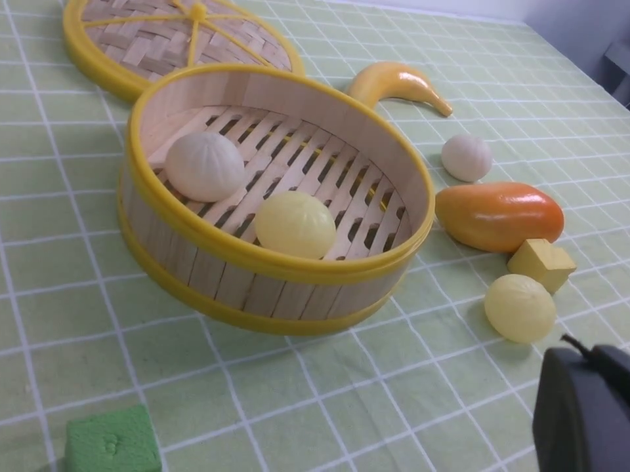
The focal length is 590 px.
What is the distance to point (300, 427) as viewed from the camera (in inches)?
13.55

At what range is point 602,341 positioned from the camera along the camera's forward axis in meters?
0.500

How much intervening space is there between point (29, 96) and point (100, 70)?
0.059m

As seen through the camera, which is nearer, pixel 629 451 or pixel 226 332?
pixel 629 451

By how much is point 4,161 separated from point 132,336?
165 millimetres

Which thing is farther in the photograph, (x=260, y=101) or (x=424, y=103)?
(x=424, y=103)

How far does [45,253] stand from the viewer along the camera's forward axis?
376 millimetres

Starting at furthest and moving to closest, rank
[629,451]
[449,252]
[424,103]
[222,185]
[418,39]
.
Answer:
1. [418,39]
2. [424,103]
3. [449,252]
4. [222,185]
5. [629,451]

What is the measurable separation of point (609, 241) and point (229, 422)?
1.570 ft

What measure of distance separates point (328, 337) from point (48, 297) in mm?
172

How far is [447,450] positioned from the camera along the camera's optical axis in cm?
36.5

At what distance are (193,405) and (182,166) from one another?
0.500ft

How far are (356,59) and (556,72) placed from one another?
0.424 meters

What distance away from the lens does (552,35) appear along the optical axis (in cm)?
113.2

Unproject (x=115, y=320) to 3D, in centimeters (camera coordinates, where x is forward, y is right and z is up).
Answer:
(35.7, -11.7, -5.0)

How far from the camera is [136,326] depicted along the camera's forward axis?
360mm

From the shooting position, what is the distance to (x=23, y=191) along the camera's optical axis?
1.333 feet

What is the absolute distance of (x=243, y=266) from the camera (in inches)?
13.65

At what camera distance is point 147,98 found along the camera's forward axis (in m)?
0.411

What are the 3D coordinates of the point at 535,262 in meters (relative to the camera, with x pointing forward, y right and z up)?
(0.490, 0.185, -0.022)

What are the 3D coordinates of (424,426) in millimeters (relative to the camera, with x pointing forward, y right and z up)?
(372, 70, -121)

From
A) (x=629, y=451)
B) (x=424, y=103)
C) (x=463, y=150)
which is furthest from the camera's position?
(x=424, y=103)

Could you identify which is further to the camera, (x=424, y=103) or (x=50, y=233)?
(x=424, y=103)
